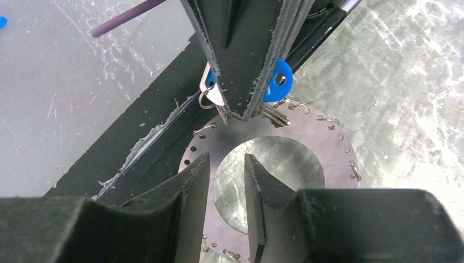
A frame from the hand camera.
A gripper closing on the blue tag at 277,90 needs an opening of about 0.011 m.
The longest side of the blue tag at 277,90 is approximately 0.019 m.
The camera depth at the blue tag at 277,90 is 0.117 m.
